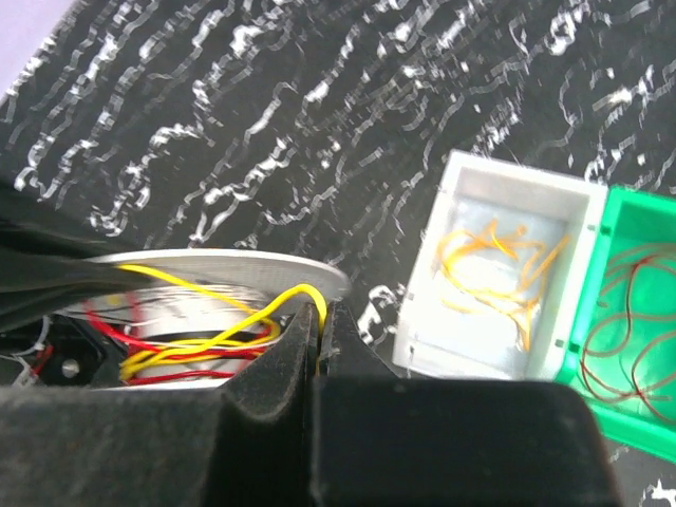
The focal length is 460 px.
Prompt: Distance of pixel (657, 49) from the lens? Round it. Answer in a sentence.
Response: The distance from the camera to pixel (657, 49) is 42 centimetres.

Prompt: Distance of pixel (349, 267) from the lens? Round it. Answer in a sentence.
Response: The distance from the camera to pixel (349, 267) is 45 centimetres.

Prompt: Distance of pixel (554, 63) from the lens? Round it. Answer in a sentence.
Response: The distance from the camera to pixel (554, 63) is 44 centimetres.

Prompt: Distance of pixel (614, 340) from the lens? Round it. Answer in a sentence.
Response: The distance from the camera to pixel (614, 340) is 38 centimetres.

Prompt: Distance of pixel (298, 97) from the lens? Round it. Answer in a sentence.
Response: The distance from the camera to pixel (298, 97) is 51 centimetres.

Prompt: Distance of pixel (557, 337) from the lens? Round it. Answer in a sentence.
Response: The distance from the camera to pixel (557, 337) is 32 centimetres.

